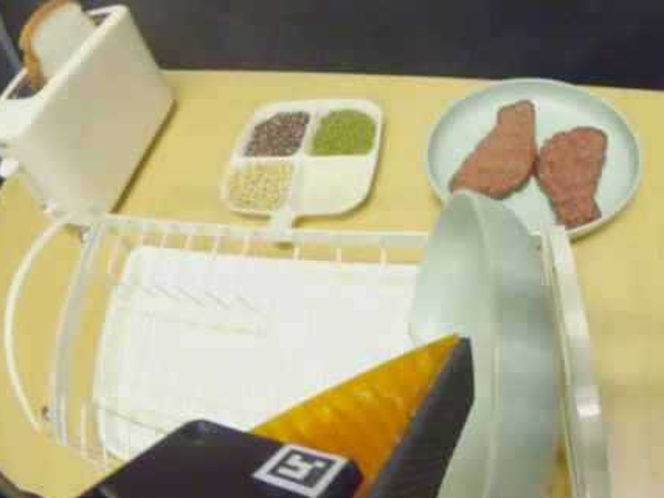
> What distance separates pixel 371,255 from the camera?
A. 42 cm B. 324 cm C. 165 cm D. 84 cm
A
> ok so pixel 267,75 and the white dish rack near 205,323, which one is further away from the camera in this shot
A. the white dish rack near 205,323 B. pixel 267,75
B
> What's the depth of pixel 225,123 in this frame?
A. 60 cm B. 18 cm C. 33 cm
A
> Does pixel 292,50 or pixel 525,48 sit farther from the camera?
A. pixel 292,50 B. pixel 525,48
A
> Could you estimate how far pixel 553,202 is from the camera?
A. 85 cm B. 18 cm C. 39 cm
C
